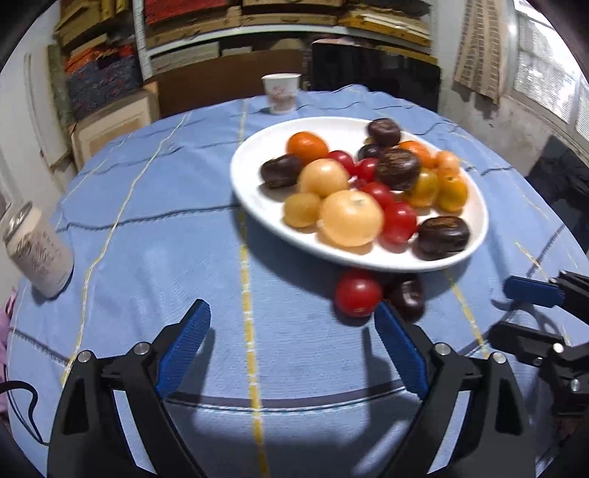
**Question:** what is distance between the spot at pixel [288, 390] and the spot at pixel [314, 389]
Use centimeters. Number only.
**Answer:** 1.4

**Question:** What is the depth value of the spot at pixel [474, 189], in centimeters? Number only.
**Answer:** 17.6

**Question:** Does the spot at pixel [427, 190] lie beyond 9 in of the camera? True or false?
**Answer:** false

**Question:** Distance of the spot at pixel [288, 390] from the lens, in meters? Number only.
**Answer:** 0.105

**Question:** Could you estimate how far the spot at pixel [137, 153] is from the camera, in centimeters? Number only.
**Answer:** 33.0

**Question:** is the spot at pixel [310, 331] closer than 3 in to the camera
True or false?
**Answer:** false

